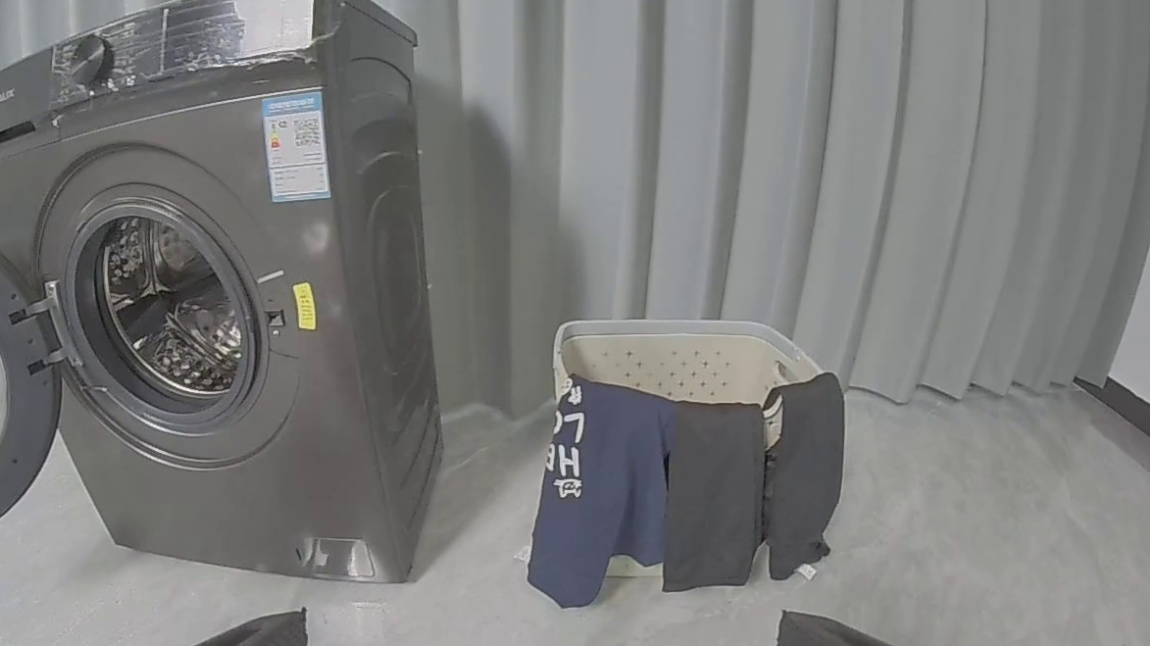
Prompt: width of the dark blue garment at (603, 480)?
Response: Around 163mm

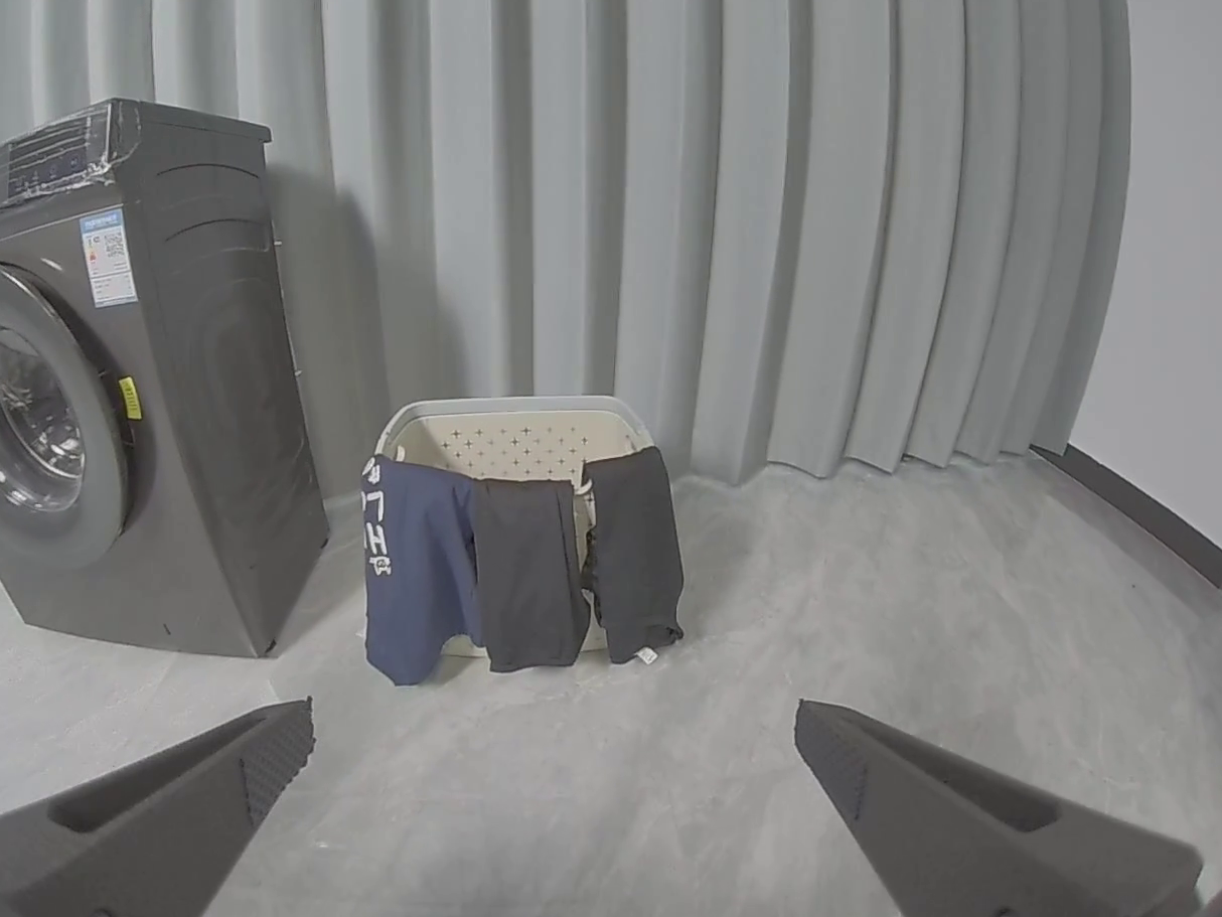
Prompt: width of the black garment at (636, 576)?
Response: Around 128mm

